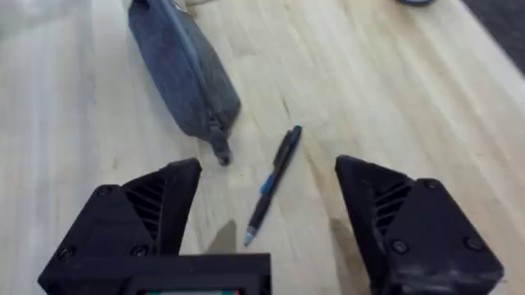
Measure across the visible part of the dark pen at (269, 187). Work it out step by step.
True span ~ 14.6 cm
Edge pixels: (244, 246), (297, 126)
Span in the image = sqrt((297 - 244)**2 + (246 - 126)**2) = 131 px
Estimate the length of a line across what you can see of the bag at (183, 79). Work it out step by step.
True span ~ 7.8 cm
Edge pixels: (160, 92), (220, 61)
Span in the image = sqrt((220 - 160)**2 + (92 - 61)**2) = 68 px
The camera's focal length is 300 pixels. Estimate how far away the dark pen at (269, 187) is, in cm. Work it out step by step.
Depth = focal length * true span / span in the image = 300 * 14.6 / 131 = 33.4 cm
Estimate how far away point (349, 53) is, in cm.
41.2
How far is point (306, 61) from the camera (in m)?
0.405
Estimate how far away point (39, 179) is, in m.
0.335
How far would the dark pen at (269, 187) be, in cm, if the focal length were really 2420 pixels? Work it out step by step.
Depth = focal length * true span / span in the image = 2420 * 14.6 / 131 = 269.7 cm
